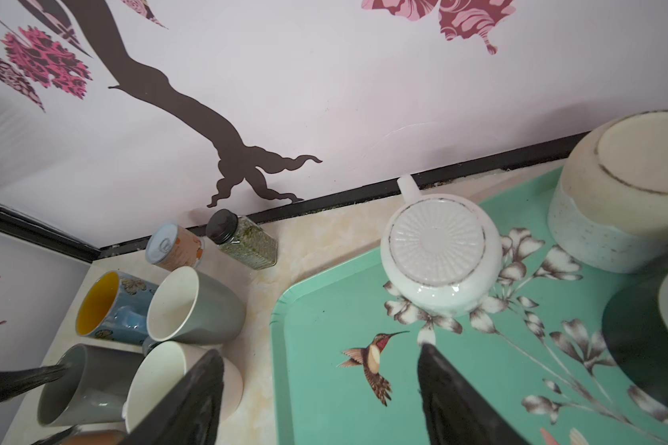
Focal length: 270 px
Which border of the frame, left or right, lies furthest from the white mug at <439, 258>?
left
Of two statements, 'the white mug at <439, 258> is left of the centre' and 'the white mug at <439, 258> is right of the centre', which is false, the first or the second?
the first
